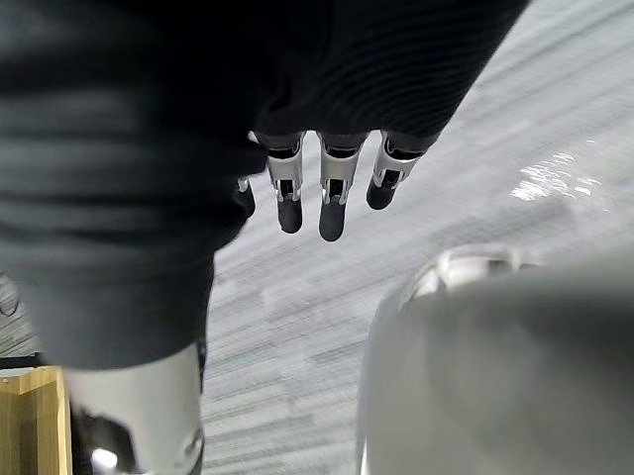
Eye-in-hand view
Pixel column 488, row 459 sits 5.0 in from the camera.
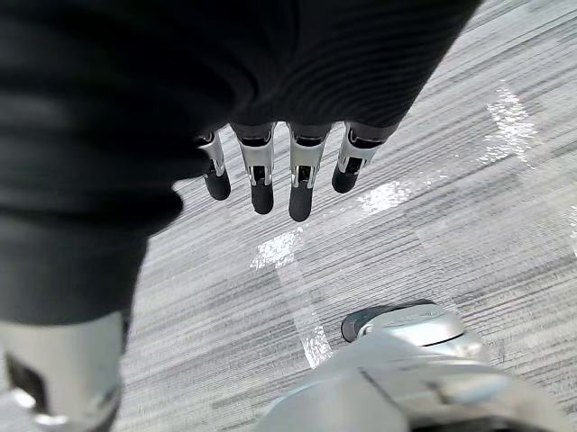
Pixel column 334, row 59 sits 2.4 in from the camera.
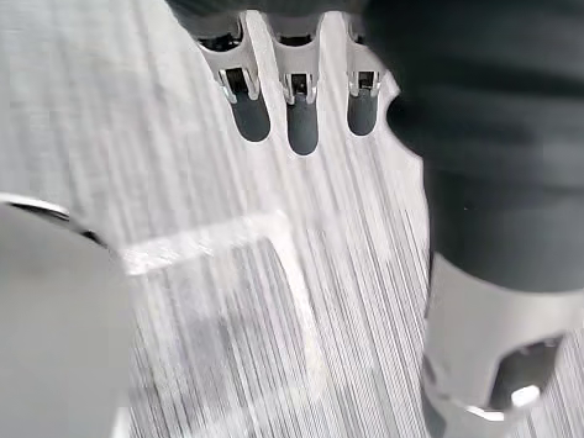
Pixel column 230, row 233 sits 20.5 in from the camera.
